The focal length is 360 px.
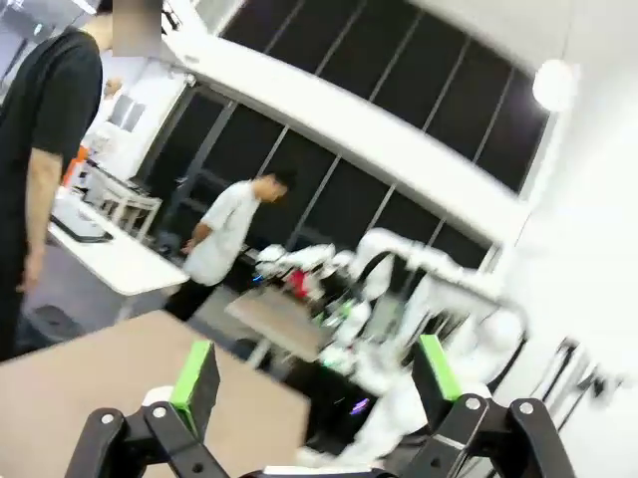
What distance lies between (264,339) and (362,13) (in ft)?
15.895

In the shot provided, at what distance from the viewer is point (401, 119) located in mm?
4638

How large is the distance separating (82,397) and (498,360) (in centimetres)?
98.7

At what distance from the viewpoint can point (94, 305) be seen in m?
2.540

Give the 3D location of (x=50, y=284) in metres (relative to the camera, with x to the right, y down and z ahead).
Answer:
(-2.148, 0.304, 2.328)

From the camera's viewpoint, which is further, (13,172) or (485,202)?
(485,202)

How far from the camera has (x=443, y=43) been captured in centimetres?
459.1

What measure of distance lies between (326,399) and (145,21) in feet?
7.284

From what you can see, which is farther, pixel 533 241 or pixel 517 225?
pixel 517 225

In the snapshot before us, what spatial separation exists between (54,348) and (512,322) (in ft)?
3.599

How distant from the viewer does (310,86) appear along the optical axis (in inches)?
178.26

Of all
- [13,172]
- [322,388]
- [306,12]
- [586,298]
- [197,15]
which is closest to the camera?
[13,172]

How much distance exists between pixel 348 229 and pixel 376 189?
2.119ft

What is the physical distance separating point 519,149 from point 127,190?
205.06 inches

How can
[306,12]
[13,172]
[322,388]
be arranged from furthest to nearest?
[306,12] > [322,388] > [13,172]

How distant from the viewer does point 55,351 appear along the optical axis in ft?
1.936

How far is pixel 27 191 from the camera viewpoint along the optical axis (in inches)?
28.68

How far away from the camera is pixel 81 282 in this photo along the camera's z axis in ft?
8.927

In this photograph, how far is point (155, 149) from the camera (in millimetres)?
4747

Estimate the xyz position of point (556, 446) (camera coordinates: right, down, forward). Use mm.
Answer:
(66, 56, 73)

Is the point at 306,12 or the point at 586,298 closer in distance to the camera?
the point at 586,298

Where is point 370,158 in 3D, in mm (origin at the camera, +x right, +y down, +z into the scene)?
(669, -1121, 4503)

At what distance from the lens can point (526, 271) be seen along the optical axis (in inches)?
152.97
